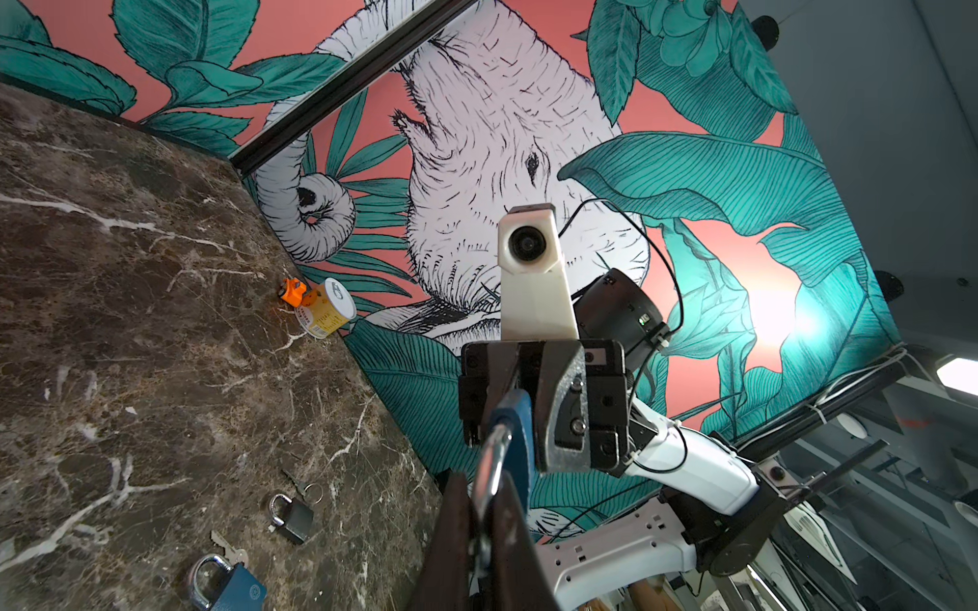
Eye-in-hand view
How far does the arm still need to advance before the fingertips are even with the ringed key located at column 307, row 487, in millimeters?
198mm
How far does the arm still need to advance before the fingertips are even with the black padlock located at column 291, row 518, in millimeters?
153mm
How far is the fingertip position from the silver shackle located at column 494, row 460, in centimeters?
1.2cm
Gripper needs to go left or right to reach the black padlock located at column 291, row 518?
Left
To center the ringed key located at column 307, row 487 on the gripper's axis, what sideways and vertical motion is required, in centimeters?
19.2cm left, 27.0cm down
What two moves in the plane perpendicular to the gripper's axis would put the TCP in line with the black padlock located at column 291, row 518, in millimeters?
184mm left, 252mm down
